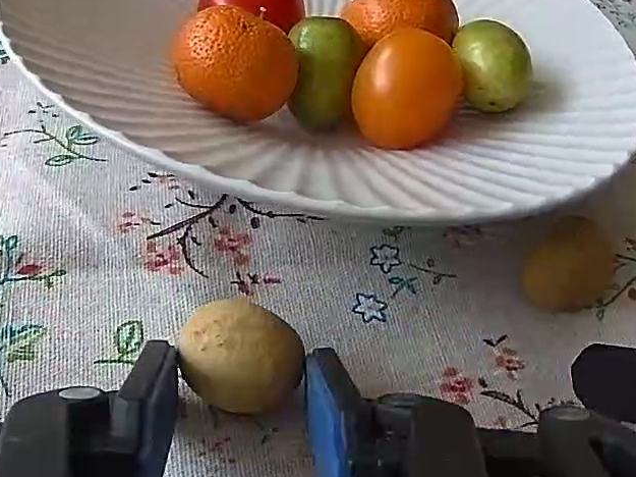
The green fruit at x=497, y=63 sits toward which compass direction, east or west, if this photo was taken with the camera level and looking north? east
Someone named the side of the green fruit at x=497, y=63 that the small orange at x=231, y=59 is on and got it right. Which side did they name, left or right? left
